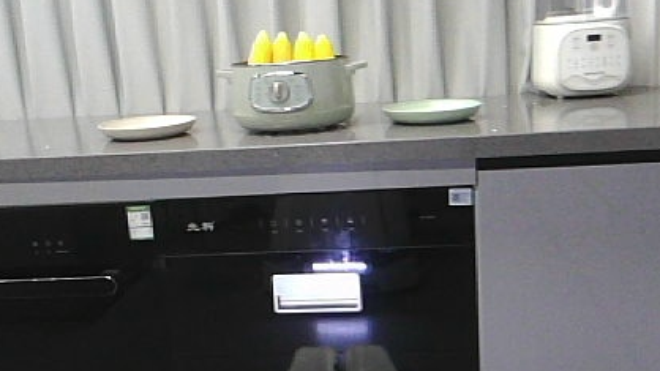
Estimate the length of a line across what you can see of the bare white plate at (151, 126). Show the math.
Actual span ≈ 18.4 cm
Endpoints: (100, 129), (191, 125)
Span in pixels = √((191 - 100)² + (129 - 125)²) = 91 px
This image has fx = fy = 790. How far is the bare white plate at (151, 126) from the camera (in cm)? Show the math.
Distance = focal length · actual span / span in pixels = 790 · 18.4 / 91 = 159.7 cm
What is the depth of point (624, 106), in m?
1.553
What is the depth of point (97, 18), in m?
1.977
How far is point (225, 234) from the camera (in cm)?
142.7
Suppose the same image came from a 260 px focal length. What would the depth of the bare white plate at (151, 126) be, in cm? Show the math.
Distance = focal length · actual span / span in pixels = 260 · 18.4 / 91 = 52.6 cm
